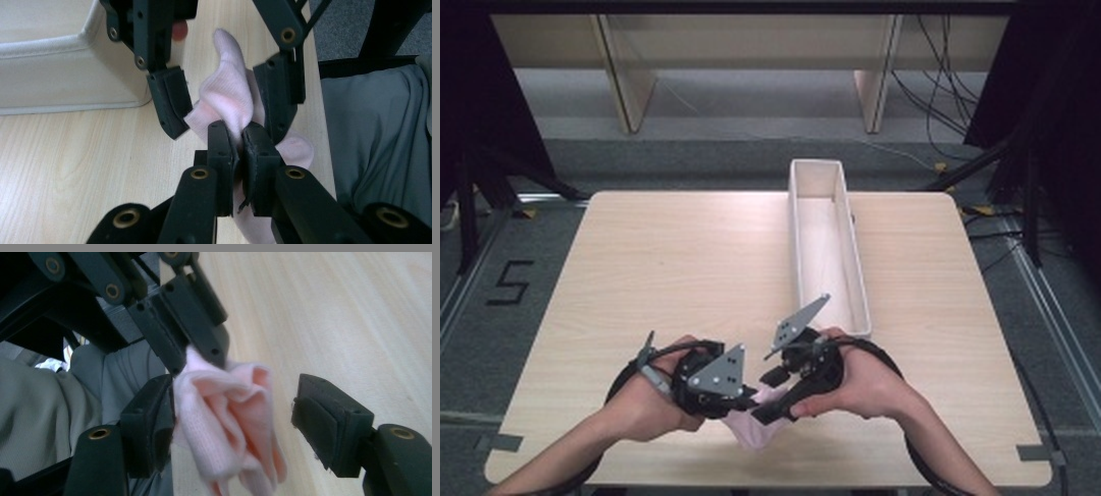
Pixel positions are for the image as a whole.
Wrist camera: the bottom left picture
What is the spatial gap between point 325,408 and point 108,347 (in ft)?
1.57

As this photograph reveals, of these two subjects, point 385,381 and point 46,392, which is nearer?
point 385,381

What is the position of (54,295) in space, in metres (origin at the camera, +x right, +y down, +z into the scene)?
(-0.242, -0.118, 0.330)

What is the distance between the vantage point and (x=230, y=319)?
0.23 m

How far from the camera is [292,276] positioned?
0.23 m

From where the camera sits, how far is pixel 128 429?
6.5cm

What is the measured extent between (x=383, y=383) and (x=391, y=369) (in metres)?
0.01

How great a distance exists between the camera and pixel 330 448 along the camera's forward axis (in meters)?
0.07

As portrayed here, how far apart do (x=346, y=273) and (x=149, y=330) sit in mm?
205

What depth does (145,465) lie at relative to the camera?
0.214 ft

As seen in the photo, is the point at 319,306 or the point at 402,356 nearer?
the point at 402,356

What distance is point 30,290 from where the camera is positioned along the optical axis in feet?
1.03

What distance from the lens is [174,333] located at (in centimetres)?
9.1

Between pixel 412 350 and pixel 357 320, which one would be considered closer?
pixel 412 350

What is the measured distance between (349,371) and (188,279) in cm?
15.0

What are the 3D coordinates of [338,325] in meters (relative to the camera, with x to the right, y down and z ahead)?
(0.106, -0.042, 0.190)

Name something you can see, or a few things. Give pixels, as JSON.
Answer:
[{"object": "bunched cloth", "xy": [219, 405]}]

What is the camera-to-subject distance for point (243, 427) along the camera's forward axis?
9.5 centimetres
